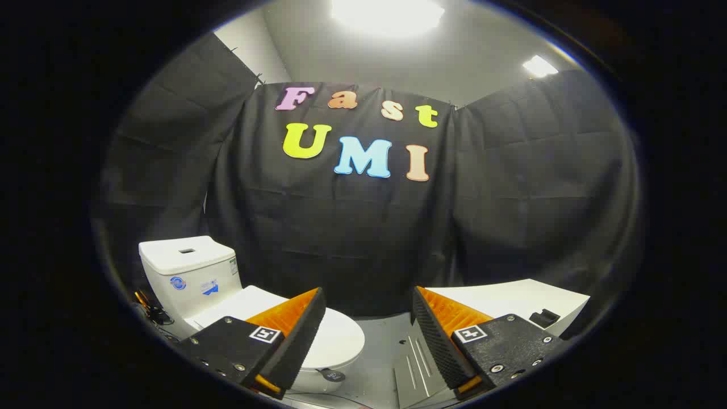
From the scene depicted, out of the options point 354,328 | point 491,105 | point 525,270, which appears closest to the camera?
point 354,328

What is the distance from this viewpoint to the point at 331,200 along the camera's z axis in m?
1.118

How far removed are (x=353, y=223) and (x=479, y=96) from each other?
178.9 cm

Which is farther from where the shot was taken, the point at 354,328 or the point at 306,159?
the point at 306,159

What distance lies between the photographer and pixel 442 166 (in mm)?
1235

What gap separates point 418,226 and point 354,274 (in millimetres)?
560

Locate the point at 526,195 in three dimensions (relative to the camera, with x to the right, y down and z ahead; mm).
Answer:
(813, -100, 728)

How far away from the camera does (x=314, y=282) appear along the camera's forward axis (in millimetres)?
1081

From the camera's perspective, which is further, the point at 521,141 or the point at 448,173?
the point at 448,173

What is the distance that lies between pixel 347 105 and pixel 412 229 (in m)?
1.126

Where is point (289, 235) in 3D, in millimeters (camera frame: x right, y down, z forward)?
(-502, 167, 1060)

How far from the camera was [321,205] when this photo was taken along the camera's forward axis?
1105 mm

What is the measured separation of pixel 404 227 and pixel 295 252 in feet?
2.377

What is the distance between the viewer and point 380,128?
1.193 m

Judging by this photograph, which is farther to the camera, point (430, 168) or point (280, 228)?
point (430, 168)

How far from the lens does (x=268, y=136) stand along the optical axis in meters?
1.036

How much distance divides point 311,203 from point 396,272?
29.82 inches

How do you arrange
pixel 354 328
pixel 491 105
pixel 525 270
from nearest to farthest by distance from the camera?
pixel 354 328, pixel 525 270, pixel 491 105

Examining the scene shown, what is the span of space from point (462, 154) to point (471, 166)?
144mm

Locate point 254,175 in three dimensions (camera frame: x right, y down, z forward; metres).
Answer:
(-0.760, -0.267, 1.015)

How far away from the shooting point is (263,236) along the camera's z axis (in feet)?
3.362

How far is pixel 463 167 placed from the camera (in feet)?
3.789

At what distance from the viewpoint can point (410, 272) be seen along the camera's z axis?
121.2 cm
